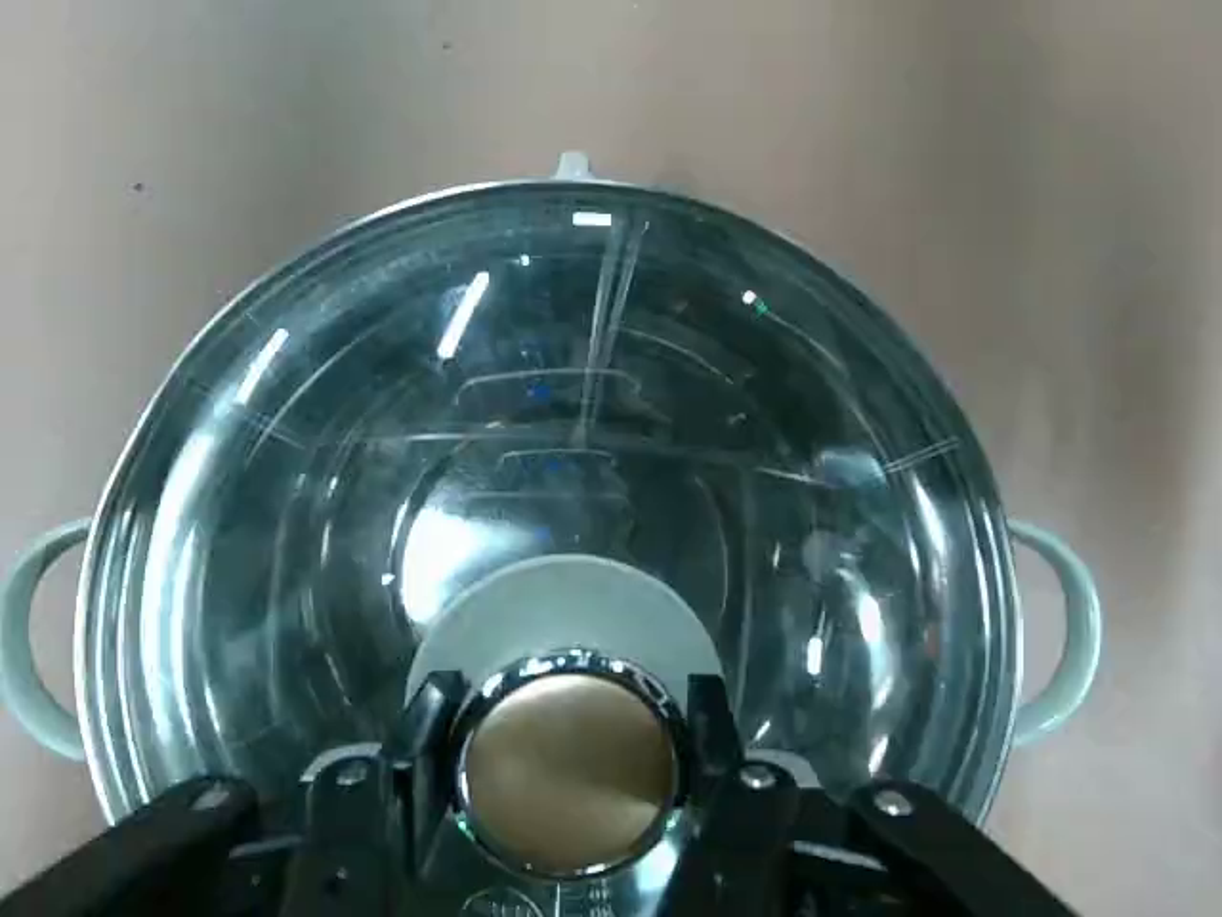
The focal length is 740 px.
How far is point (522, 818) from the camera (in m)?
0.135
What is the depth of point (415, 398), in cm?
23.0
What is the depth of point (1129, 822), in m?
0.343
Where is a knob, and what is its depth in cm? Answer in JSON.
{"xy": [569, 755], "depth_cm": 13.5}
